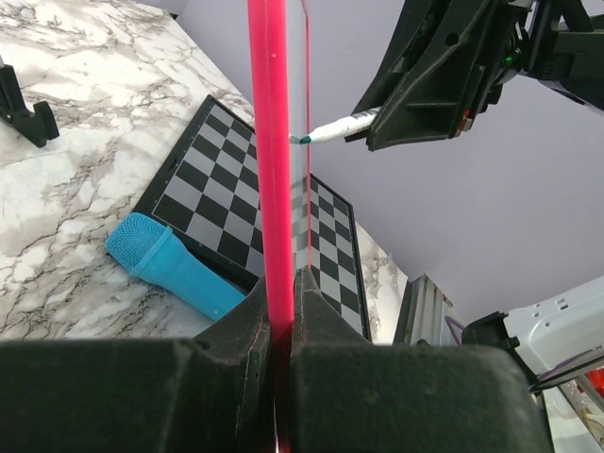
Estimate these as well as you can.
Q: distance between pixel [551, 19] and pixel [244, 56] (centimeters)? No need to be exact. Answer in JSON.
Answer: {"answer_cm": 60}
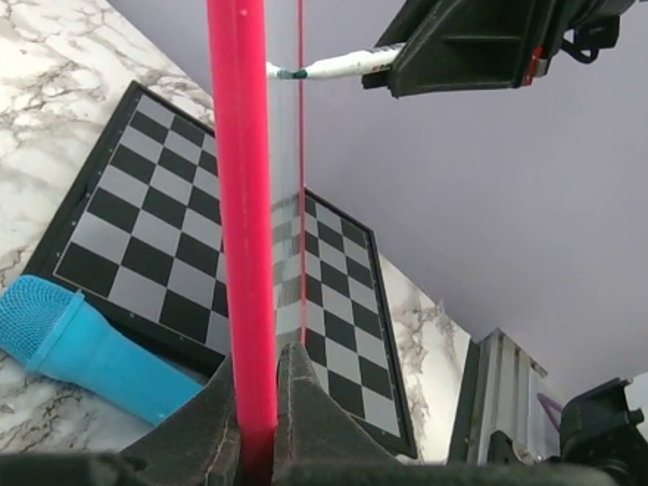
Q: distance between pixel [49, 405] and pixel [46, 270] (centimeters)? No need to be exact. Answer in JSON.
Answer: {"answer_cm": 8}
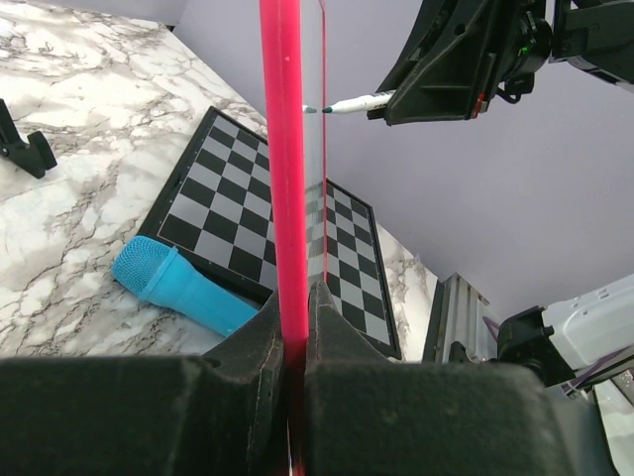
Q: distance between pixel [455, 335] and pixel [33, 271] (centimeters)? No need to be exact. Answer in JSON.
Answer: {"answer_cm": 55}
